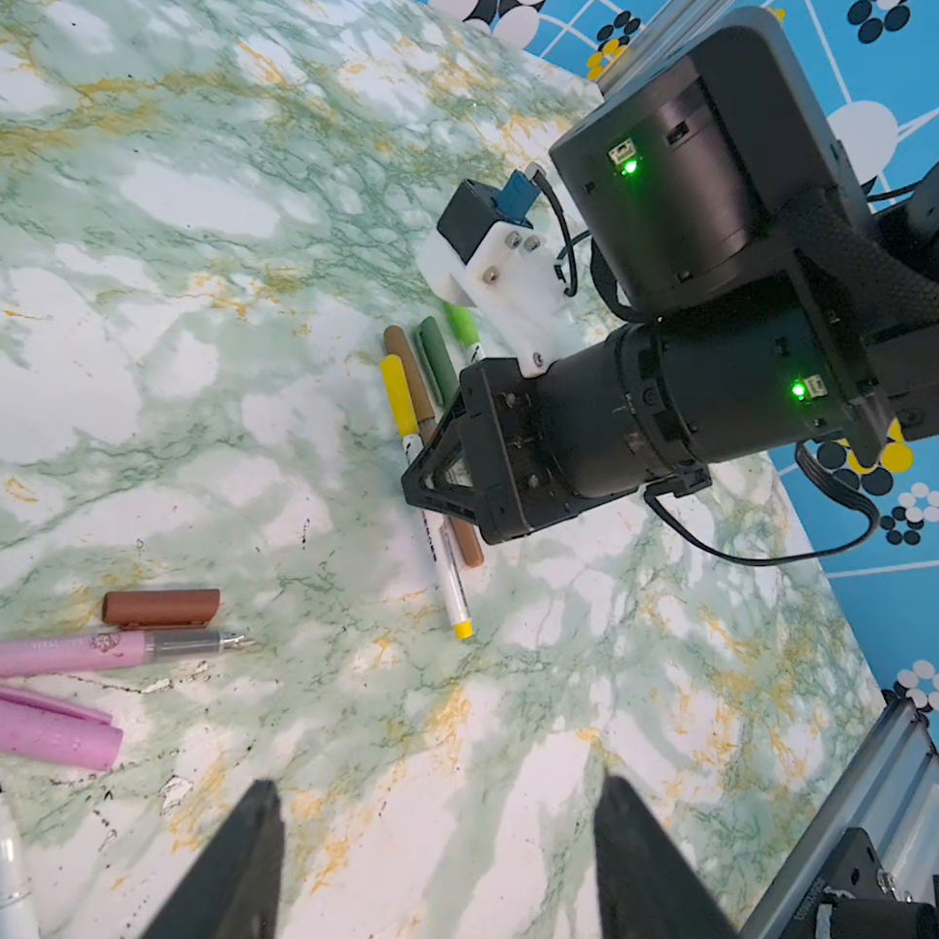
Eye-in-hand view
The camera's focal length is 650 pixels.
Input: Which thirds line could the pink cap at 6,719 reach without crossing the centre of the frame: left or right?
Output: left
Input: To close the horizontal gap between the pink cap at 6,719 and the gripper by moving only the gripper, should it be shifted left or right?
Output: left
